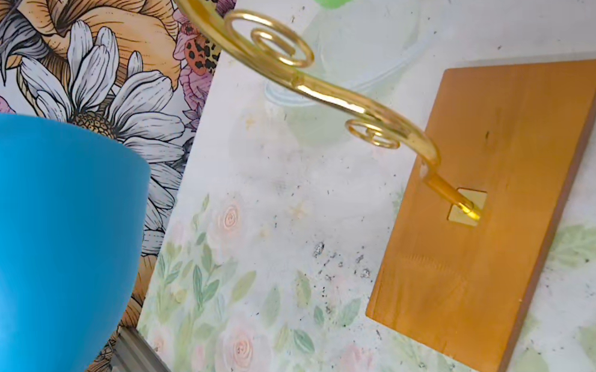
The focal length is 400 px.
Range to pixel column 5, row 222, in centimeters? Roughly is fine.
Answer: 16
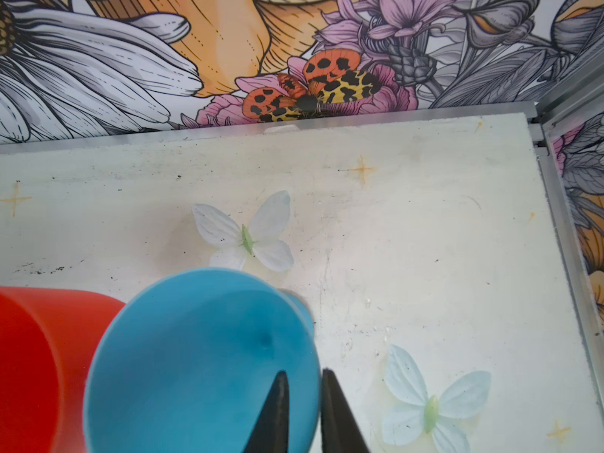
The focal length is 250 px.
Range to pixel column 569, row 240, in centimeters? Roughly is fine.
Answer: 32
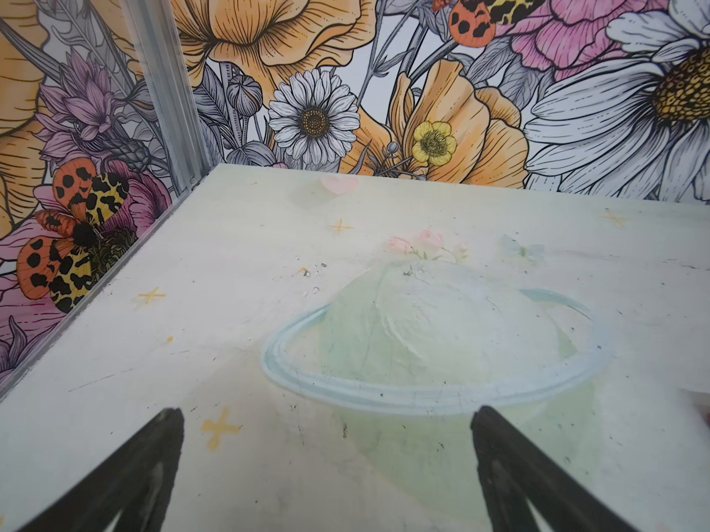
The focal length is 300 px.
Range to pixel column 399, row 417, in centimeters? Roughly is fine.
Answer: 20
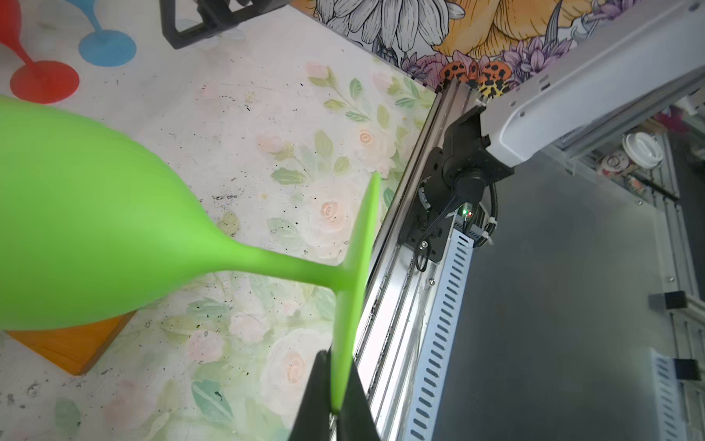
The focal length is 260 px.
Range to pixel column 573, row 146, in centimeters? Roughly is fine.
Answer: 60
